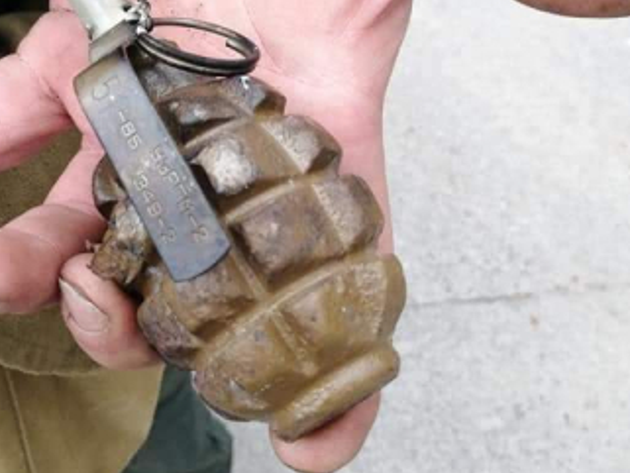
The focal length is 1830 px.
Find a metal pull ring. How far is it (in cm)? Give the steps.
Pixel: (199, 59)
Edge pixels: (136, 34), (258, 59)
Size in pixels = sqrt((258 - 136)^2 + (59 - 34)^2) = 125 px
Actual size: about 3.0 cm
Distance = focal length * actual size / size in pixels = 1830 * 3.0 / 125 = 43.9 cm
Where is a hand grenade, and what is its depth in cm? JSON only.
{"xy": [230, 216], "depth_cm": 42.1}
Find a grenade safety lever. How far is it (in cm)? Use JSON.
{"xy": [134, 108], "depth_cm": 42.2}
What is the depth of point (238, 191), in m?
0.42
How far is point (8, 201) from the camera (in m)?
0.49
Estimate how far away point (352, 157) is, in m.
0.47
